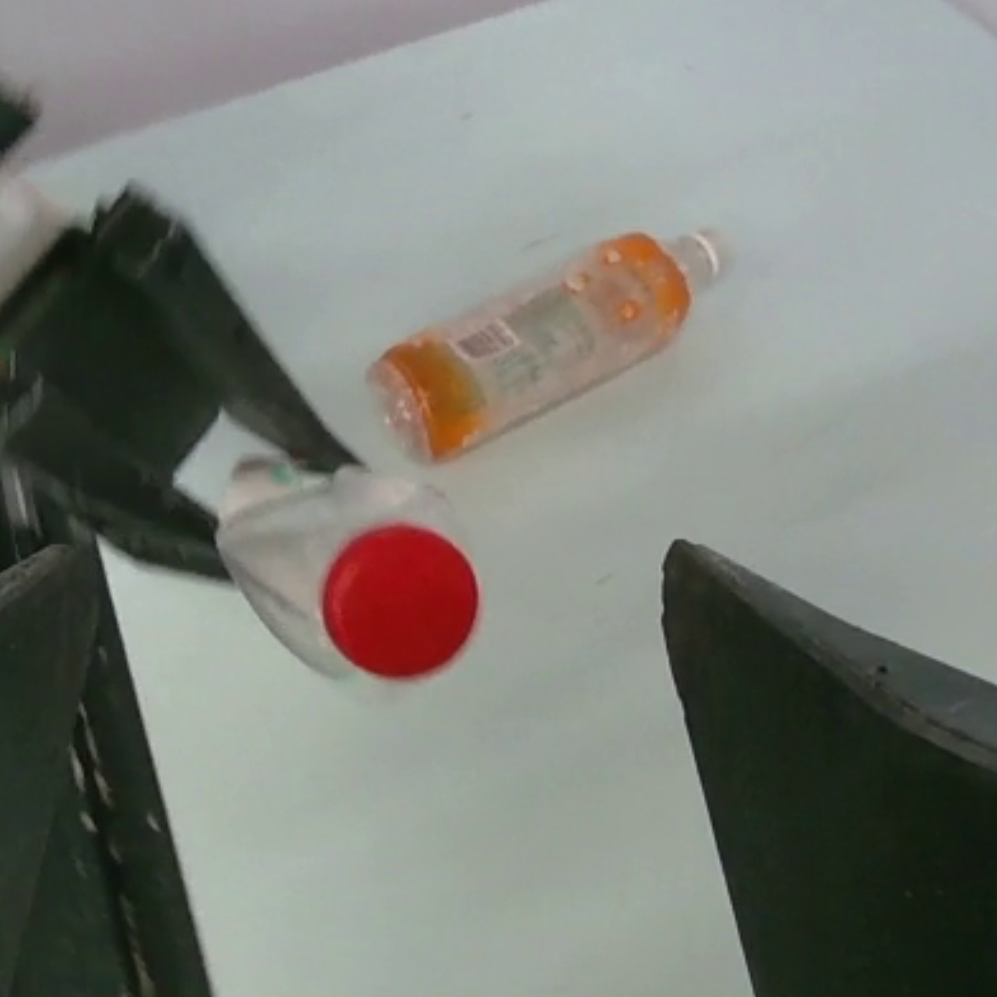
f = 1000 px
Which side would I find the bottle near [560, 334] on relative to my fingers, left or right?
Hmm, right.
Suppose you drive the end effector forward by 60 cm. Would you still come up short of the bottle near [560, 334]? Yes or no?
No
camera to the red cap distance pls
Somewhere near 19.6 cm.
